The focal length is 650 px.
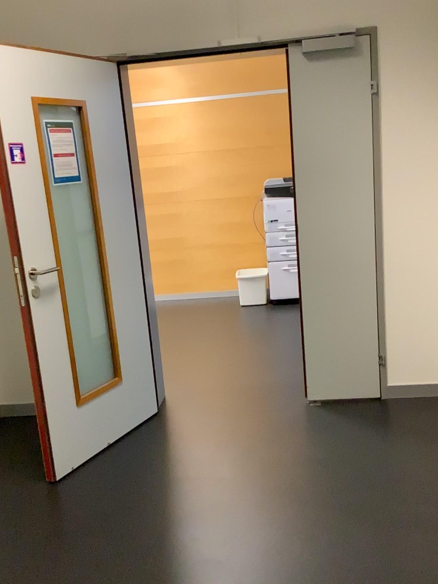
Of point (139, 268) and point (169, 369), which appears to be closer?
point (139, 268)

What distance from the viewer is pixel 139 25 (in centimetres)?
353

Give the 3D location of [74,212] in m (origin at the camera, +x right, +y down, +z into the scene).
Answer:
(-0.72, -0.40, 3.27)

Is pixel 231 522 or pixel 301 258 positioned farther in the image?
pixel 301 258

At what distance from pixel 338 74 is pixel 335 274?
107cm

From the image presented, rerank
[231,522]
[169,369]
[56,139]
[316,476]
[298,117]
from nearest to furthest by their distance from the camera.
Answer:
[231,522] < [316,476] < [56,139] < [298,117] < [169,369]

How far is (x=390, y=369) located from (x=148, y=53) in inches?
88.6

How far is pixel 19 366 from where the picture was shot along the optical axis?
4059 millimetres

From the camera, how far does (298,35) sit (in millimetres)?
3426

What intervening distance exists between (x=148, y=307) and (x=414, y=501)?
6.35 feet

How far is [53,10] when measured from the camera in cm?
356

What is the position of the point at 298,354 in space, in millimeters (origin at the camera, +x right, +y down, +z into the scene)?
(574, 448, 4672)

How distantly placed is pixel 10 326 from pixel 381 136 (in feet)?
8.04

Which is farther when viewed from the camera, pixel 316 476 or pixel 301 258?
pixel 301 258

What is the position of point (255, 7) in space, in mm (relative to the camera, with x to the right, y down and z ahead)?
(193, -1497, 3447)

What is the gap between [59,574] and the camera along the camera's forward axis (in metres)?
2.34

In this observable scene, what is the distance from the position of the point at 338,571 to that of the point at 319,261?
188 centimetres

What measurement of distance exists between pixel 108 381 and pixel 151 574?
1.38 metres

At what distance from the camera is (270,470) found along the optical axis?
9.89ft

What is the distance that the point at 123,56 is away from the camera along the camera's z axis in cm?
353

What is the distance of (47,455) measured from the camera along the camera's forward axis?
120 inches

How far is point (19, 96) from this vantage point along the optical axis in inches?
113

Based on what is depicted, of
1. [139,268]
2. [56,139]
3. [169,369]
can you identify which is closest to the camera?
[56,139]
